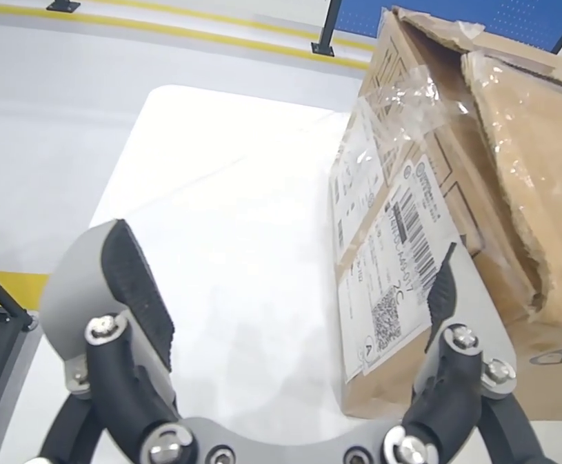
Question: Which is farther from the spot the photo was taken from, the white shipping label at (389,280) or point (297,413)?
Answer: point (297,413)

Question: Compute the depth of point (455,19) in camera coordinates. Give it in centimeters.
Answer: roughly 184.8 centimeters

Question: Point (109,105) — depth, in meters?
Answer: roughly 1.352 meters

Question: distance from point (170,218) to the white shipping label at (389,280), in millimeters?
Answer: roughly 195 millimeters

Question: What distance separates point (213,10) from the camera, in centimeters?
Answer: roughly 186.2 centimeters

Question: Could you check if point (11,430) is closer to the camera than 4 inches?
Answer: no

